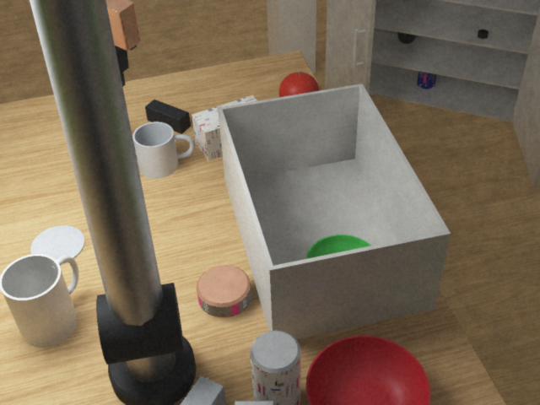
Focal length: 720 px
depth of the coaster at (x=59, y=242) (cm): 124.9
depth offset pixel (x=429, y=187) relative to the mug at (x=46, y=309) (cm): 123.7
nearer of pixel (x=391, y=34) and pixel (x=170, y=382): pixel (x=170, y=382)
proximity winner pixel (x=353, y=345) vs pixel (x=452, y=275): pixel (x=353, y=345)
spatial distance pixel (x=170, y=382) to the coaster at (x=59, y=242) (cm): 37.8
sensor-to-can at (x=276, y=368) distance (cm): 91.4
